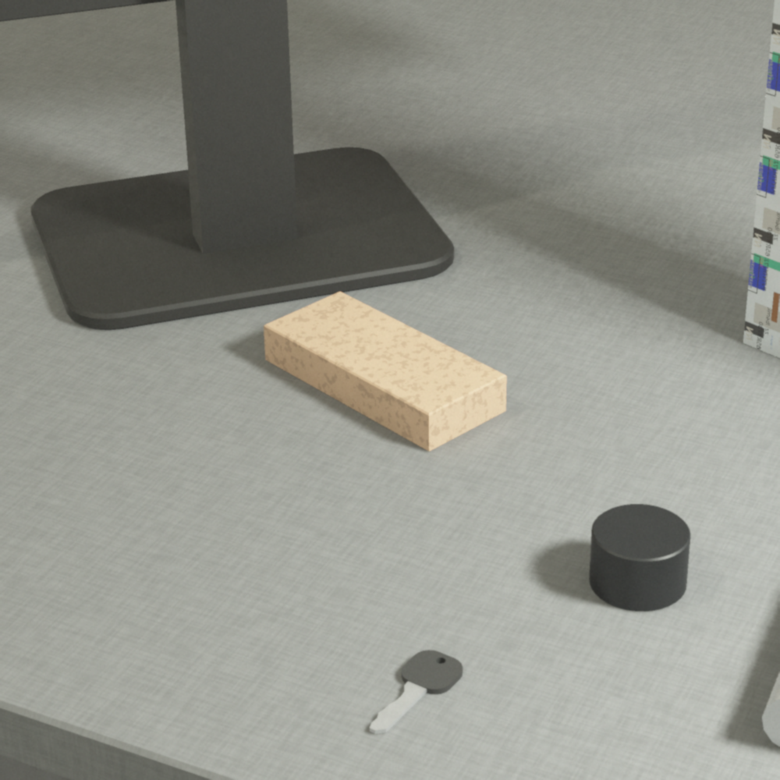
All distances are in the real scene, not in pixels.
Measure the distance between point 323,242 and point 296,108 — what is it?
0.220 metres

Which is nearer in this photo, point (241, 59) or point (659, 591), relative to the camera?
point (659, 591)

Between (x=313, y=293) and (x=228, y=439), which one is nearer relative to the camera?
(x=228, y=439)

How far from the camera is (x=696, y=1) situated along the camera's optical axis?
145.0 centimetres

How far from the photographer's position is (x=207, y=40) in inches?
40.22

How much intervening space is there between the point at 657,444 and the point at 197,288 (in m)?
0.274

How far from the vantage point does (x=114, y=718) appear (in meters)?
0.761

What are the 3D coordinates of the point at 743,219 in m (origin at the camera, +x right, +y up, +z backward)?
(0.207, 0.100, -1.132)

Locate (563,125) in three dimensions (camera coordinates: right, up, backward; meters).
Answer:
(0.112, 0.171, -1.253)

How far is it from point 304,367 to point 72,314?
0.143m

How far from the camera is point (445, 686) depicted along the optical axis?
770 mm

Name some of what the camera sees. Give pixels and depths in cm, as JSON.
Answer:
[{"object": "box", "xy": [386, 370], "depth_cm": 94.7}, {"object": "cylinder", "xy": [639, 557], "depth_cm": 80.1}]

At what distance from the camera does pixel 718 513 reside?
34.47 inches

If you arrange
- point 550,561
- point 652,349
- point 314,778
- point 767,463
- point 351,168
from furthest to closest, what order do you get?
point 351,168
point 652,349
point 767,463
point 550,561
point 314,778

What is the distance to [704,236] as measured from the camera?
43.86 inches

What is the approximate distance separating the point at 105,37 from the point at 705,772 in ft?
2.785

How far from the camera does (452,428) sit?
36.52 inches

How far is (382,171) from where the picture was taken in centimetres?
117.3
